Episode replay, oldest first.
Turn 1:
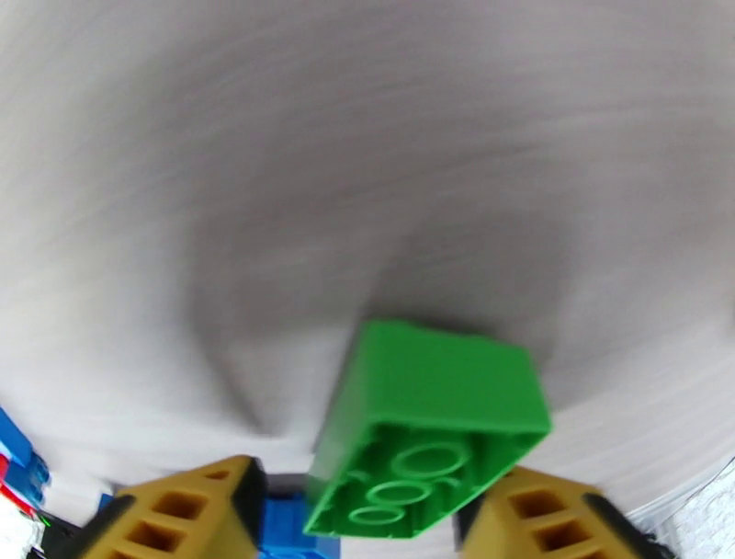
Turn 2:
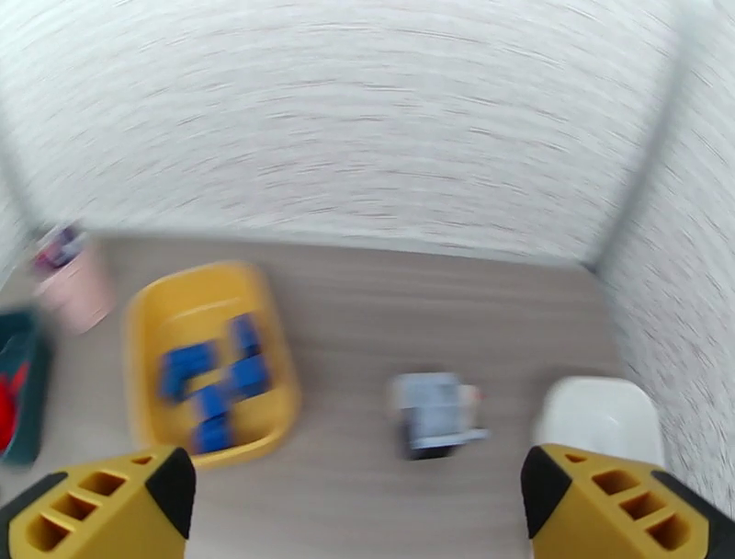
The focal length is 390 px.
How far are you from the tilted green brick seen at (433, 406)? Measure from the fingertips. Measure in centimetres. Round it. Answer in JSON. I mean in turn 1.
{"answer_cm": 5}
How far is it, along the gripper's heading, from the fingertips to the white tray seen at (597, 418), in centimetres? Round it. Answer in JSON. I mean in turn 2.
{"answer_cm": 21}
